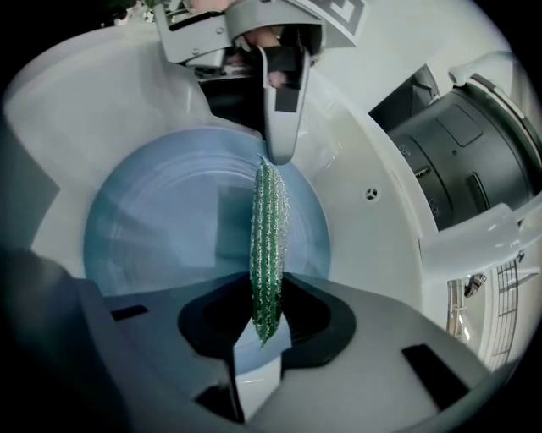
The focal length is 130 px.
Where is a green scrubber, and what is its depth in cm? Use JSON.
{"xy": [269, 205], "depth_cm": 8.8}
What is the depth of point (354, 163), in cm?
17.8
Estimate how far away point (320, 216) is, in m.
0.168
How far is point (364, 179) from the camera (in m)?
0.158
